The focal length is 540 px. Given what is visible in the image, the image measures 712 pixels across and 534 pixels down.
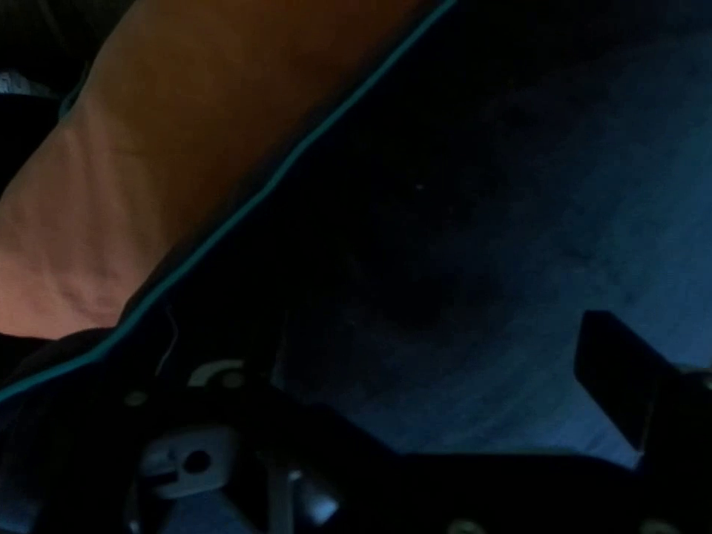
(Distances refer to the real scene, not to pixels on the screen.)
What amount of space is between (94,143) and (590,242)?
233 millimetres

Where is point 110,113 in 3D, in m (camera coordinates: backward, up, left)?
(-0.267, 0.077, 0.123)

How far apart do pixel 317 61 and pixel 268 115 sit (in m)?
0.038

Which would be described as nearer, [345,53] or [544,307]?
[544,307]

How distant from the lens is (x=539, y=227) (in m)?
0.200

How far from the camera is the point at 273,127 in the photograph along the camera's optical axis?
0.939 feet

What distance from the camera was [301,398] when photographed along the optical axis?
0.182m

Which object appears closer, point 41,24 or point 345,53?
point 345,53

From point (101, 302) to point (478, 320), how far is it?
211 mm

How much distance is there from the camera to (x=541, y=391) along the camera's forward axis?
21.8 centimetres

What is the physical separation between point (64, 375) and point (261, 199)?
0.088 m

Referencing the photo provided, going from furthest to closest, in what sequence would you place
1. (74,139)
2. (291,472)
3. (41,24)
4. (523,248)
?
(41,24), (74,139), (523,248), (291,472)

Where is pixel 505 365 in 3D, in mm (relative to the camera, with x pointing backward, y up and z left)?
(-206, -37, -55)

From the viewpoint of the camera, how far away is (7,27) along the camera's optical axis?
36.4cm

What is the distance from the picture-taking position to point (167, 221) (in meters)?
0.279

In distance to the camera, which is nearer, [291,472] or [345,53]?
[291,472]

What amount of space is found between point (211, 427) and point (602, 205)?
6.50 inches

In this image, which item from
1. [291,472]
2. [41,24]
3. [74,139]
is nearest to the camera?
[291,472]

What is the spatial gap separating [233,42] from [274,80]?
0.028m

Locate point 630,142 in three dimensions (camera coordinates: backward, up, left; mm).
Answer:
(-205, 46, -100)

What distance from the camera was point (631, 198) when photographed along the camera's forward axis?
21.2 cm

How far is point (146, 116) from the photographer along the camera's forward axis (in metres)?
0.269

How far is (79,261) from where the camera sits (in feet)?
0.923
